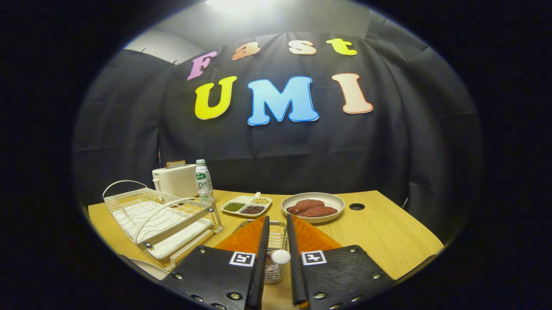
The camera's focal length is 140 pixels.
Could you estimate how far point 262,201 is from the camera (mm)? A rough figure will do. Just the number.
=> 500
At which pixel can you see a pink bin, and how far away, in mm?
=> no pink bin visible
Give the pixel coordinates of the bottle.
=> 203,181
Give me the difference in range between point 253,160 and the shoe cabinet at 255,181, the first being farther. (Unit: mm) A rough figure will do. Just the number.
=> no shoe cabinet visible
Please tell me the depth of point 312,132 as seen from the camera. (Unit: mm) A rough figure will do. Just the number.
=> 648
